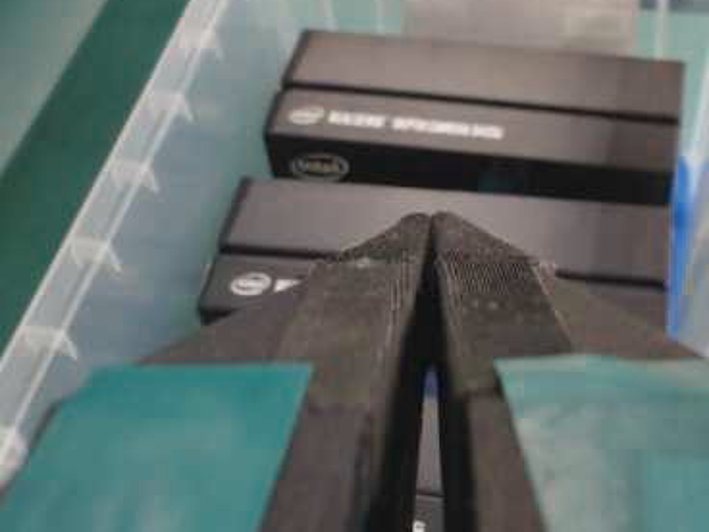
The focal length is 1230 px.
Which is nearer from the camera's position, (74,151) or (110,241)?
(110,241)

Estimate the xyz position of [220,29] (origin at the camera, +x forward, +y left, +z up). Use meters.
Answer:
(0.400, 0.044, 0.077)

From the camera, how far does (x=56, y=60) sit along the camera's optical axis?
0.610 metres

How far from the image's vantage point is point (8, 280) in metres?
0.535

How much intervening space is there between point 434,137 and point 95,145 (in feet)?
0.743

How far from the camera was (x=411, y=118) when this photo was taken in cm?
41.9

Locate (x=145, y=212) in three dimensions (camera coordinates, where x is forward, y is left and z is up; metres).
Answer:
(0.361, 0.061, 0.016)

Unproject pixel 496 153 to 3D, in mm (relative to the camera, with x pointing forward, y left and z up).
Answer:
(405, -47, 37)

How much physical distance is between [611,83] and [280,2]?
125mm

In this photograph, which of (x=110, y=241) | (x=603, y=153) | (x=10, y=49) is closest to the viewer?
(x=110, y=241)

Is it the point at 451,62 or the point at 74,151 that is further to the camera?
the point at 74,151

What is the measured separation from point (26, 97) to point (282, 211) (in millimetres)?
240

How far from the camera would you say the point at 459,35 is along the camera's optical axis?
0.483 meters

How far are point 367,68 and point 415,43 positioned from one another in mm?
21

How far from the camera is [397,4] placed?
48.5 cm

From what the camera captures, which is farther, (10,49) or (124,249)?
(10,49)

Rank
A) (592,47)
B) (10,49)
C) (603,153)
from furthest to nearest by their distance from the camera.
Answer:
(10,49)
(592,47)
(603,153)

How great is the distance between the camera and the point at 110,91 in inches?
23.78

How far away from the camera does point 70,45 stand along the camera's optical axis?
618 millimetres

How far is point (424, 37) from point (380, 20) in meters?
0.019

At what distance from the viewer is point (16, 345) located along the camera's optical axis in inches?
12.67

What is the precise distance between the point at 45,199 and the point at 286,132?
186 mm

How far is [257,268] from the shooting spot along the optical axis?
0.385m
